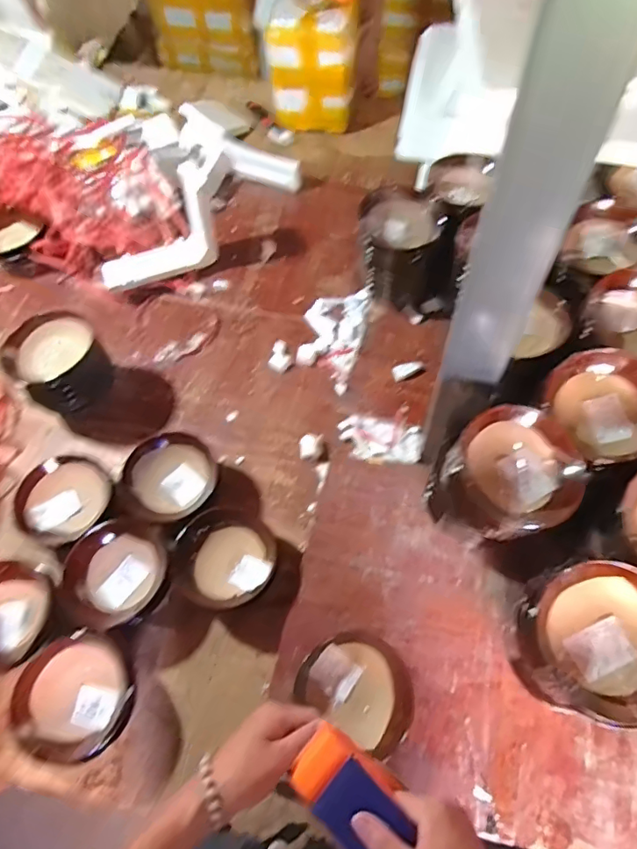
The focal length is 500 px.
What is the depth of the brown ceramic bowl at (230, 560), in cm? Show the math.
Edges: (171, 560), (277, 560)
True size ~ 17.8 cm
Size in pixels = 277 - 171 = 106 px
Distance = focal length * true size / size in pixels = 500 * 17.8 / 106 = 84.0 cm
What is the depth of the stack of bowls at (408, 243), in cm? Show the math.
Edges: (402, 188), (402, 312)
True size ~ 26.0 cm
Size in pixels = 312 - 188 = 124 px
Distance = focal length * true size / size in pixels = 500 * 26.0 / 124 = 104.8 cm
